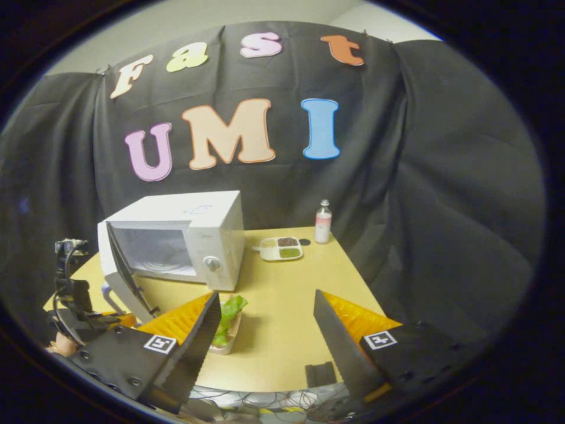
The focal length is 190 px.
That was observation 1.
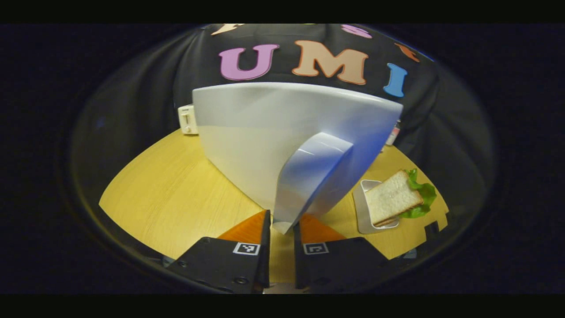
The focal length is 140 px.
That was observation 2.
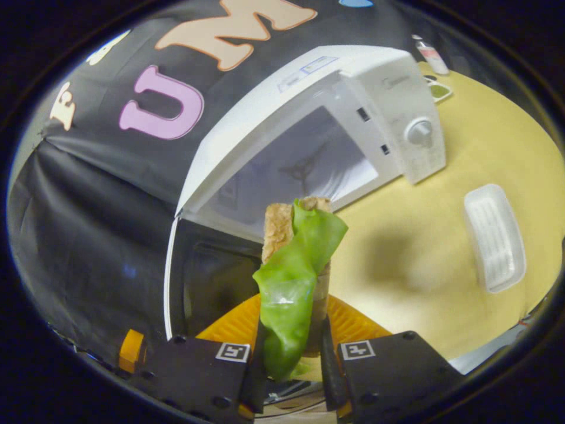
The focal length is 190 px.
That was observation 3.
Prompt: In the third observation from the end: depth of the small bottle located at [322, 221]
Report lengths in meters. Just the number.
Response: 0.707

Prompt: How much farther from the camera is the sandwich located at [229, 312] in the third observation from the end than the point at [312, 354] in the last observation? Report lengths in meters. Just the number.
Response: 0.216

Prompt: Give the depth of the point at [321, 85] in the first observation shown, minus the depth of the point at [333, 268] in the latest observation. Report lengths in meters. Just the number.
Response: 0.277

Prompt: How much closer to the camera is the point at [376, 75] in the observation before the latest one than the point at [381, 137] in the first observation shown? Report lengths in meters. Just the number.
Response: 0.262

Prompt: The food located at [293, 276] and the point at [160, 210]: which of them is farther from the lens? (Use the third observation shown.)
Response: point at [160, 210]

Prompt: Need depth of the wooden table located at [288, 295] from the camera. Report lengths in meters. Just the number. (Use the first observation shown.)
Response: 0.487

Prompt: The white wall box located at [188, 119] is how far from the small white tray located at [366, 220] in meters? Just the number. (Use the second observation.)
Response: 0.690

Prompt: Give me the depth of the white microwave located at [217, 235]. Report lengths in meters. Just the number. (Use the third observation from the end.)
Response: 0.406

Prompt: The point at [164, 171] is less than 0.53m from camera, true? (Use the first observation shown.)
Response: no

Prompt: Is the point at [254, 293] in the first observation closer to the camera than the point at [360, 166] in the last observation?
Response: no

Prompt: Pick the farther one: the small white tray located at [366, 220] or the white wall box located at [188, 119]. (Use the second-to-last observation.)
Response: white wall box

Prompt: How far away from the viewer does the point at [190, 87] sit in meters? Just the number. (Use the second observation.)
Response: 0.572

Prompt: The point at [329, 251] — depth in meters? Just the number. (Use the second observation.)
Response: 0.063

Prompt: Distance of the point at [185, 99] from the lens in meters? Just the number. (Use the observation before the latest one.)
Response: 0.615

